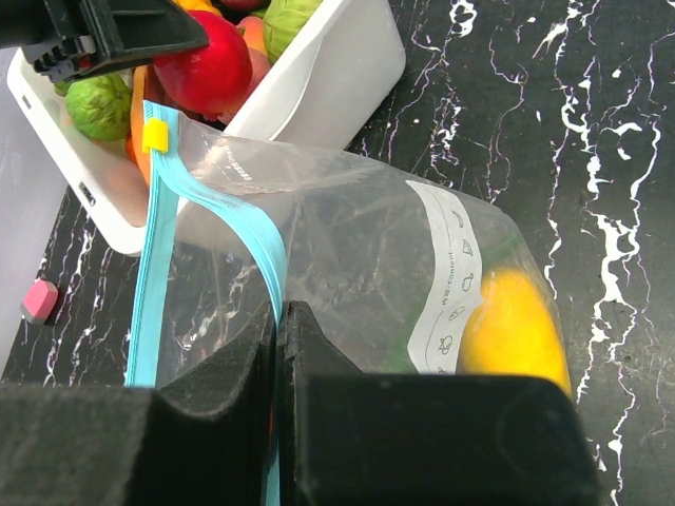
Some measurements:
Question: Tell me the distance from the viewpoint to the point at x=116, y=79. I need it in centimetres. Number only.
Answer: 47.2

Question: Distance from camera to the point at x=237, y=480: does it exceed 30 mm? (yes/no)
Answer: yes

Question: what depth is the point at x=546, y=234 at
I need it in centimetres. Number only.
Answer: 34.9

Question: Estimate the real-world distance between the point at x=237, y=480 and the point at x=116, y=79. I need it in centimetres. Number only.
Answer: 51.1

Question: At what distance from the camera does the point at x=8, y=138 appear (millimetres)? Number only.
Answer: 620

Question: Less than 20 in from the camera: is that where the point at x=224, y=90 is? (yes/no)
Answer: yes

